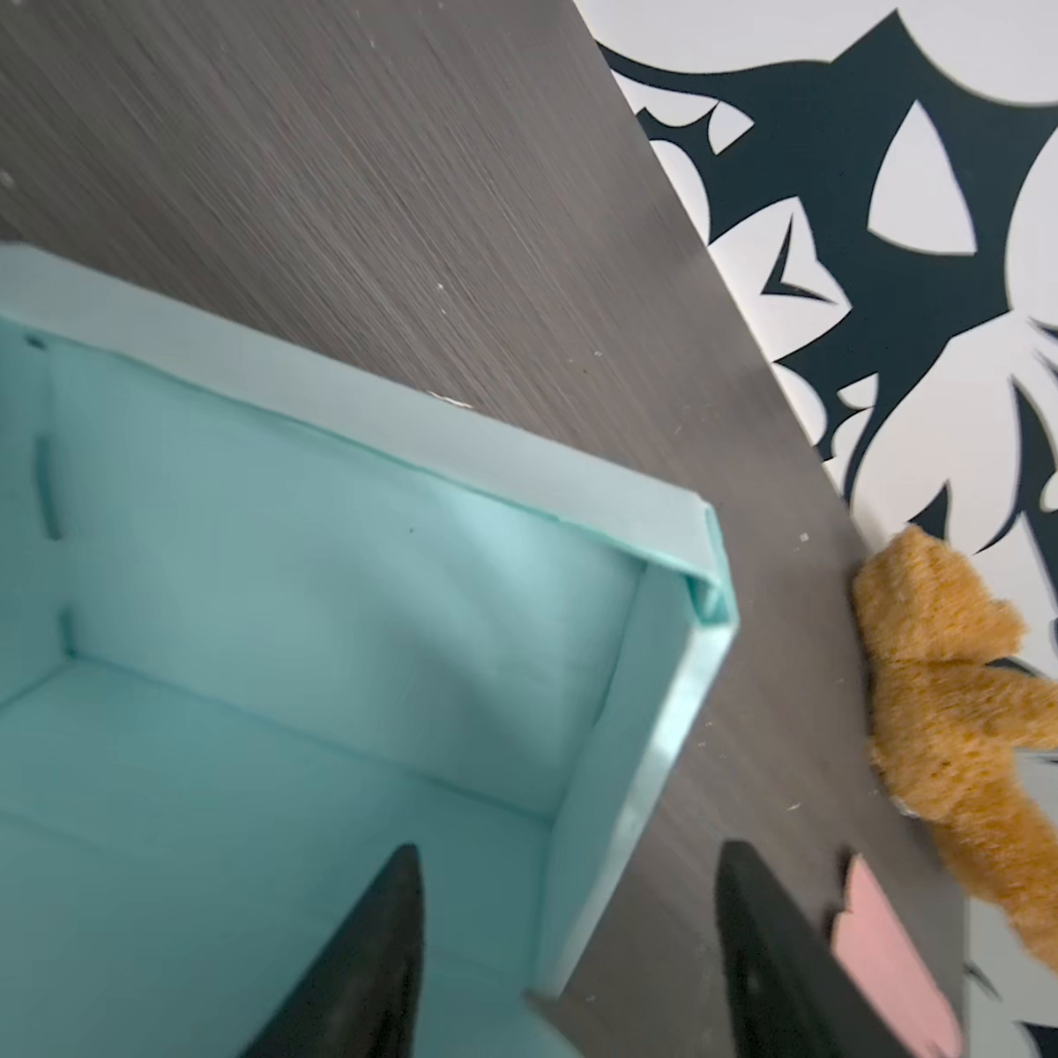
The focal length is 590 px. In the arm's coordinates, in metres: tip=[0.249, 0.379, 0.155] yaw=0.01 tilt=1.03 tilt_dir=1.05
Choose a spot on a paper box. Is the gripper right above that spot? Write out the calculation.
Paper box: pixel (270, 622)
Going straight down, the gripper lands at: (290, 824)
Gap right in the picture ≈ -0.033 m
Gap up in the picture ≈ 0.046 m
Picture right, in the arm's axes = (cos(yaw), sin(yaw)) = (cos(0.01), sin(0.01)) = (1.000, 0.010)
Picture up, in the arm's axes = (-sin(yaw), cos(yaw)) = (-0.010, 1.000)
Move = gap right × picture right + gap up × picture up = -0.033 × (1.000, 0.010) + 0.046 × (-0.010, 1.000) = (-0.033, 0.046) m
Target = tip + move = (0.249, 0.379) + (-0.033, 0.046) = (0.216, 0.425) m
Length of the move = √((-0.033)² + 0.046²) = 0.057 m
Lined up (within 0.02 m)? 0.057 ≥ 0.02, so no
